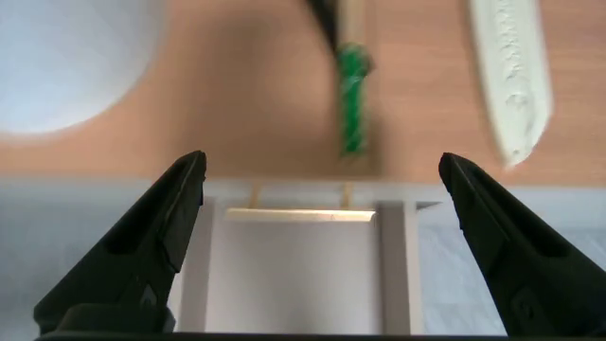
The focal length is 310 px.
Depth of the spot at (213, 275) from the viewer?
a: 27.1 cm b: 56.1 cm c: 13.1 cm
b
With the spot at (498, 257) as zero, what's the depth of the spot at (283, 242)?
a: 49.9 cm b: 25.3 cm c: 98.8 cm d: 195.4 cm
a
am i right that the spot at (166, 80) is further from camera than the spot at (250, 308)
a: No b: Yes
a
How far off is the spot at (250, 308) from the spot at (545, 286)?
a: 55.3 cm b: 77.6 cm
a
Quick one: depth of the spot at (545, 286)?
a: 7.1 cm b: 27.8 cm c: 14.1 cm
a
